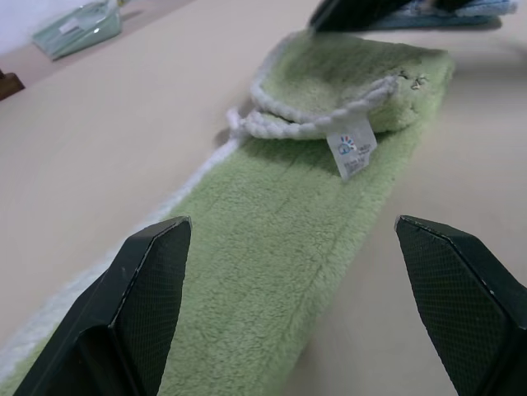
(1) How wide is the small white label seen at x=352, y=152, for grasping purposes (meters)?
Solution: Probably around 0.026 meters.
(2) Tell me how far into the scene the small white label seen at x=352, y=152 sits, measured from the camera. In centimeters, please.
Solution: 17.8 centimeters, roughly.
